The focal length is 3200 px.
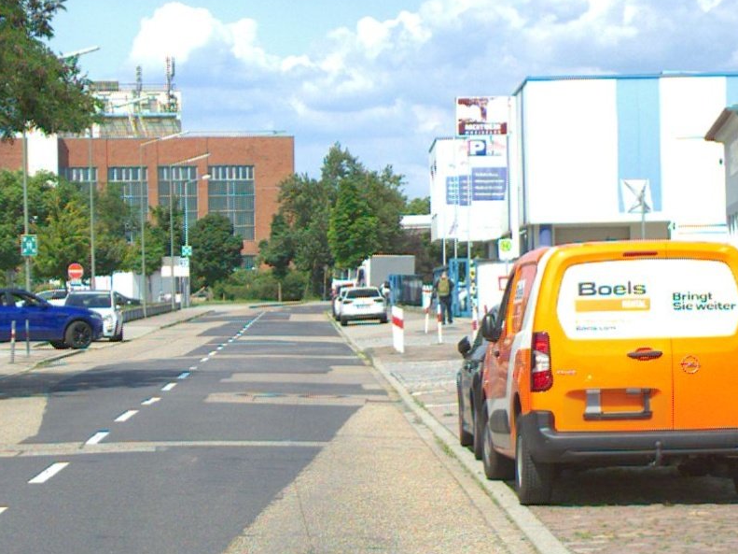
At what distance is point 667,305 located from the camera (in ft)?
73.0

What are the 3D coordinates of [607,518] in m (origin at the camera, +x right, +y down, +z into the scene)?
(1.59, 1.59, 21.33)

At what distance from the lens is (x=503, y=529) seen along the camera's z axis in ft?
68.2

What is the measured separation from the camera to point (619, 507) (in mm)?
22377

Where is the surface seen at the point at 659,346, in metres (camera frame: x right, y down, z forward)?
(2.01, 0.47, 22.24)

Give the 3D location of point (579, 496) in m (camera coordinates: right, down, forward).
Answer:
(1.50, 1.56, 22.88)

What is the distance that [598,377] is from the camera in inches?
874

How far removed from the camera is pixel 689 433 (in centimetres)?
2213

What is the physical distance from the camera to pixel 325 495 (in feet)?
77.7

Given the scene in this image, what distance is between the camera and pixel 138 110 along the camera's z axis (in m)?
50.3

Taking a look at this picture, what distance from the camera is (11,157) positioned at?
5223cm

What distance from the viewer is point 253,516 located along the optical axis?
21.5 m
